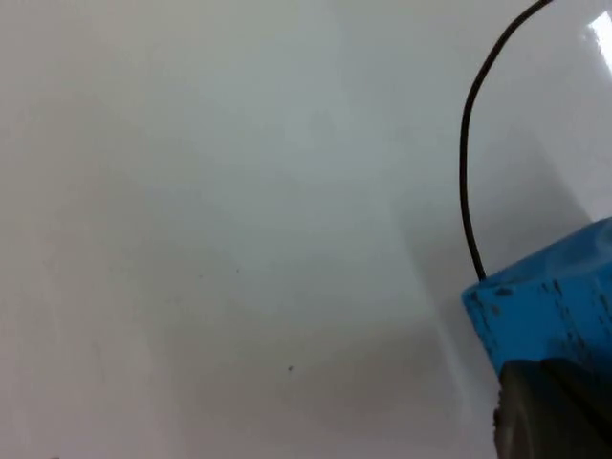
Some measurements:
### How far from the camera would you say the spot at pixel 223,339 is?
14.3 centimeters

### Tell me the distance from the viewpoint to the spot at pixel 565,354.
11.8 centimeters

### The spot at pixel 576,170 closer than 30 centimeters to the lens?
yep

### The spot at pixel 532,384 further away than the spot at pixel 514,306?
nope

